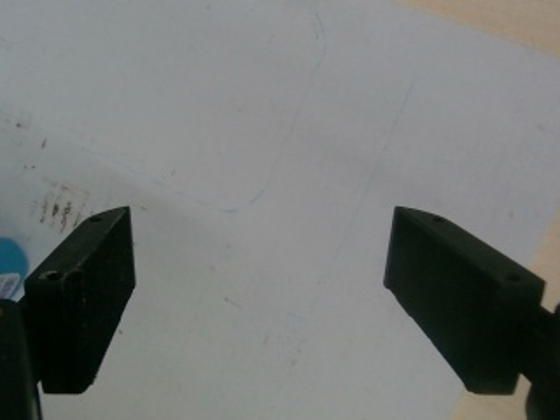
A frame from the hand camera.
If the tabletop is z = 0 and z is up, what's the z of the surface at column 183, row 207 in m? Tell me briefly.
It's 0.000 m up.
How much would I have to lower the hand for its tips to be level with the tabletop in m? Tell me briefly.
I'd estimate 0.193 m.
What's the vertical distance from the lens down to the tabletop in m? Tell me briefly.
The camera is at 0.305 m.
